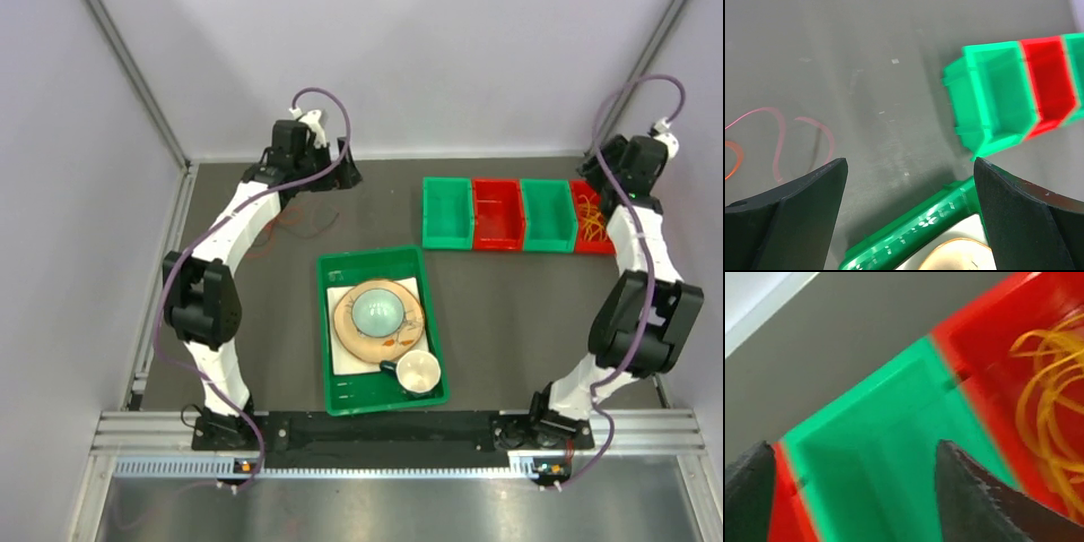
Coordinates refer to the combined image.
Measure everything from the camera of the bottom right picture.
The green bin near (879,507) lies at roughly 370 mm from the camera.
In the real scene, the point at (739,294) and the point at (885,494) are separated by 244 mm, point to point.
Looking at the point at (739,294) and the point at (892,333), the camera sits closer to the point at (892,333).
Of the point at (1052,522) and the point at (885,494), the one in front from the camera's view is the point at (1052,522).
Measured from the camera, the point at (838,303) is 427 mm away.
